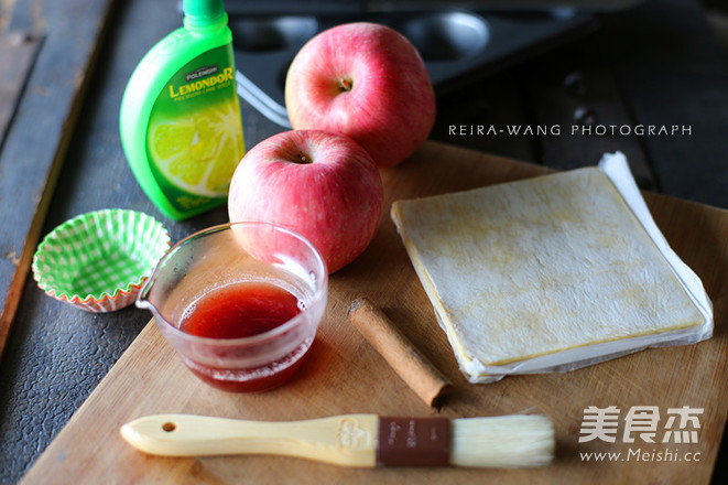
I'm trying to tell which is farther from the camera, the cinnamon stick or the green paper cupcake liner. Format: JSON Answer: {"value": "green paper cupcake liner"}
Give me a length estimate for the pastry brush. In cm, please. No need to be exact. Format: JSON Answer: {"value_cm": 19}
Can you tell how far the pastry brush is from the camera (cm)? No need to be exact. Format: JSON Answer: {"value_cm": 43}
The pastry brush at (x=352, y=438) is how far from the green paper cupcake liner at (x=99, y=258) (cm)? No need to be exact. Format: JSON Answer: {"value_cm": 20}
